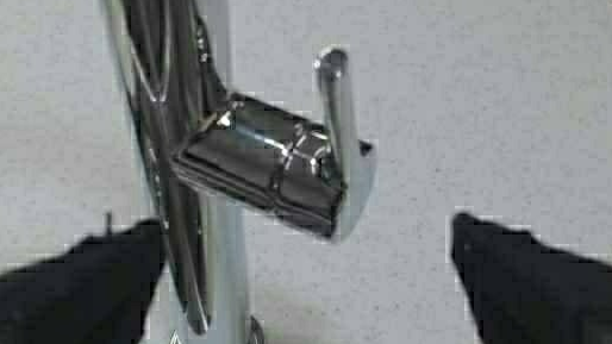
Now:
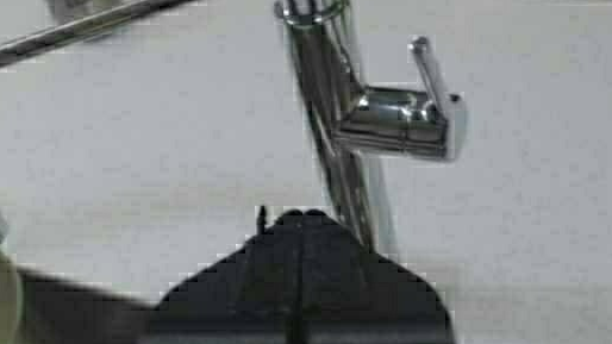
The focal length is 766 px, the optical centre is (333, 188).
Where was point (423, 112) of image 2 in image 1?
[312, 161]
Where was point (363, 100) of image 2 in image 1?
[225, 119]
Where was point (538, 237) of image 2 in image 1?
[433, 292]
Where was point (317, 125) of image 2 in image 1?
[143, 139]
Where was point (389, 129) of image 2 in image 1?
[256, 173]
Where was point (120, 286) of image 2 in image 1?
out of view
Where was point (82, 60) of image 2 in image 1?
out of view
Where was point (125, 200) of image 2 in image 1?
out of view
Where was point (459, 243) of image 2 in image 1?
[331, 279]
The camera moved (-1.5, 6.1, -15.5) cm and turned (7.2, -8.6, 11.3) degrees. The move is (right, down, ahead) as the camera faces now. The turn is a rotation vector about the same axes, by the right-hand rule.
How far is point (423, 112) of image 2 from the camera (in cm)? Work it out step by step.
In image 1: (312, 161)
Lens distortion: small
With the camera's turn undone = (312, 161) rotated by (-7.2, 8.6, -11.3) degrees = (432, 250)
Parallax in y = 250 - 112 = 138 px
Pixels from centre = 250 - 188 = 62 px
Depth = (focal length * move down - pixels from centre * move ahead) / parallax = (766 * 6.1 - 62 * (-15.5)) / 138 = (4672.6 - (-961)) / 138 = 5633.6 / 138 = 40.8 cm
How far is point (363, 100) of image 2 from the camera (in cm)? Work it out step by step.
In image 1: (225, 119)
Lens distortion: small
With the camera's turn undone = (225, 119) rotated by (-7.2, 8.6, -11.3) degrees = (338, 226)
Parallax in y = 226 - 100 = 126 px
Pixels from centre = 226 - 188 = 38 px
Depth = (focal length * move down - pixels from centre * move ahead) / parallax = (766 * 6.1 - 38 * (-15.5)) / 126 = (4672.6 - (-589)) / 126 = 5261.6 / 126 = 41.8 cm
